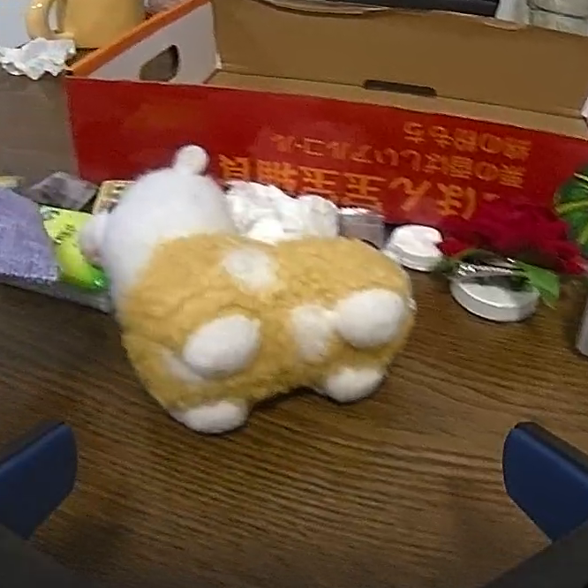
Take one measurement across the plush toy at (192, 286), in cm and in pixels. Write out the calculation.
Physical size: about 13.0 cm
Opposite edges: (87, 225), (374, 391)
Size in pixels = sqrt((374 - 87)^2 + (391 - 225)^2) = 332 px
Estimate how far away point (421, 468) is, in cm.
21.7
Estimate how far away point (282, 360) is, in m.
0.218
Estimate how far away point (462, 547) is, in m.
0.191
